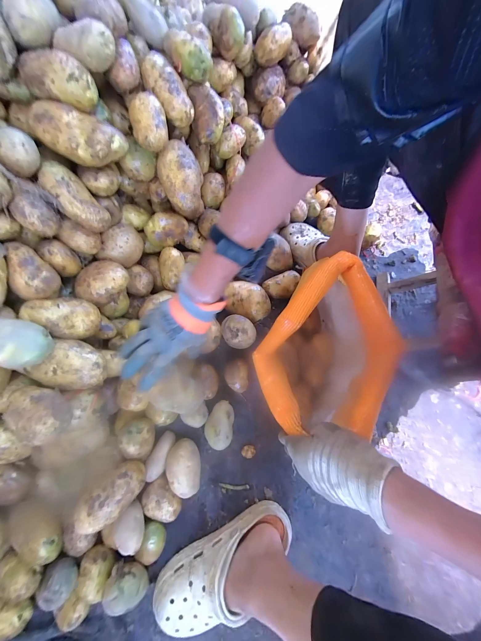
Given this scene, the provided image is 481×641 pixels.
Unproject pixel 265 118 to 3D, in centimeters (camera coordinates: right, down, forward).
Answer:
(6.4, -52.5, 57.2)

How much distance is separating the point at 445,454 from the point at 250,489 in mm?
419

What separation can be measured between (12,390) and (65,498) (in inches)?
9.33

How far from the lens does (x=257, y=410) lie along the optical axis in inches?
20.09

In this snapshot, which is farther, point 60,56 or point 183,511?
point 183,511

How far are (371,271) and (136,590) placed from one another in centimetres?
82.2

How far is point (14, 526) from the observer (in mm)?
376

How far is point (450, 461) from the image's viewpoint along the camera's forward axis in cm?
46.4

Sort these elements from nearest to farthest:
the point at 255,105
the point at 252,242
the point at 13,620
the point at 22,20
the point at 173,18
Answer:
the point at 252,242, the point at 22,20, the point at 13,620, the point at 173,18, the point at 255,105

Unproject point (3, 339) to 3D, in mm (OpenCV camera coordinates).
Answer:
(-311, 24, 289)

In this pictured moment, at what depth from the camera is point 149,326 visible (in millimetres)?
338

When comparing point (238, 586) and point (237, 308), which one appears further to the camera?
point (237, 308)

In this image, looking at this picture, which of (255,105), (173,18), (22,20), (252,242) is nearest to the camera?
(252,242)

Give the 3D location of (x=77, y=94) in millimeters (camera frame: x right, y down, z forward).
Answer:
(-250, -346, 339)

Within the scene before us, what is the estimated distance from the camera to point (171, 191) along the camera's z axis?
446mm

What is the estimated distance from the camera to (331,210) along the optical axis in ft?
1.978

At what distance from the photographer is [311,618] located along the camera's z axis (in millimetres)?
262

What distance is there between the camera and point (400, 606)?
38.6cm

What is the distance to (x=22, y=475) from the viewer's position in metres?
0.372

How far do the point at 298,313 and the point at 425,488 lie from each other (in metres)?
0.254

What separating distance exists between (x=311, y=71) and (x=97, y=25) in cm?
58.5

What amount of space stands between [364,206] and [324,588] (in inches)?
23.86

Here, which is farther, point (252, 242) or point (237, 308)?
point (237, 308)
